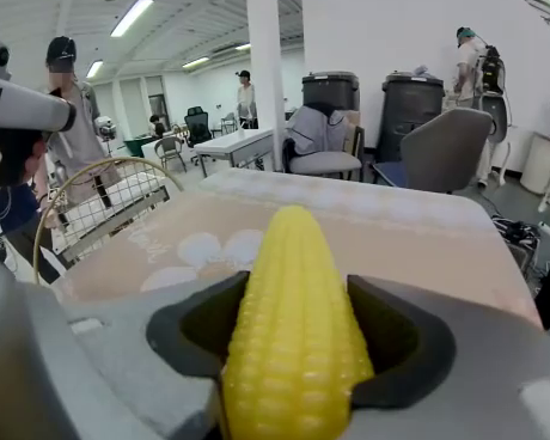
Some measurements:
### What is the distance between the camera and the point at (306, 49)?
1.684 meters

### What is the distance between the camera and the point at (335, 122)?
1.065 meters

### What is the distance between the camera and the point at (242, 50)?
3.293 meters

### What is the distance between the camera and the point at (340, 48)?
1.498 meters

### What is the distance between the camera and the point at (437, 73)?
1.138 meters

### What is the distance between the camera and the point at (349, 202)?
0.294 meters

